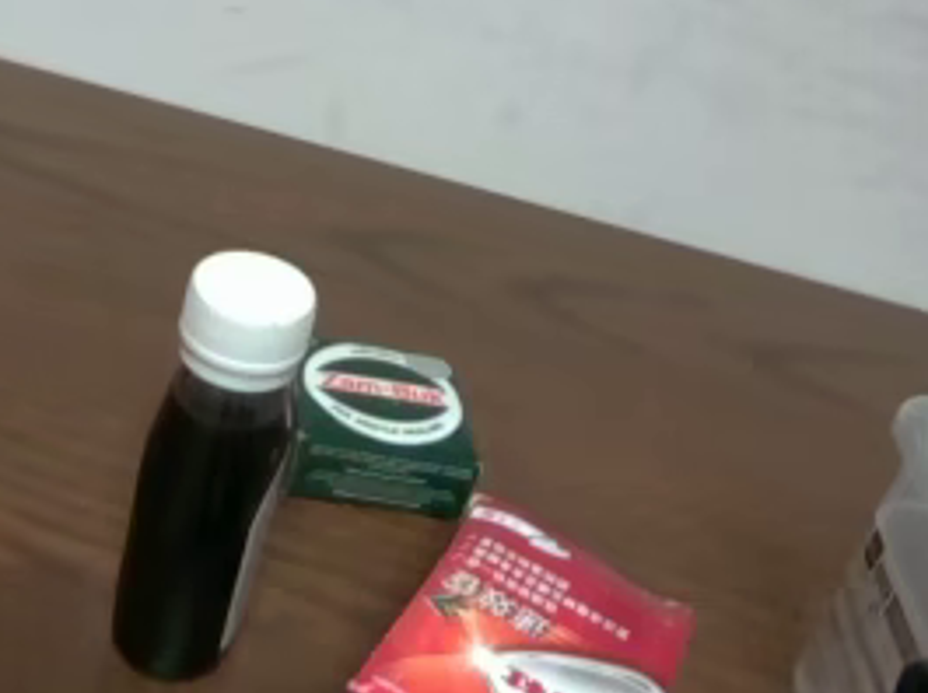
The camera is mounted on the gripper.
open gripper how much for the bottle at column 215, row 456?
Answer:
36 millimeters
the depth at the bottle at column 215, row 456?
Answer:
264 millimeters
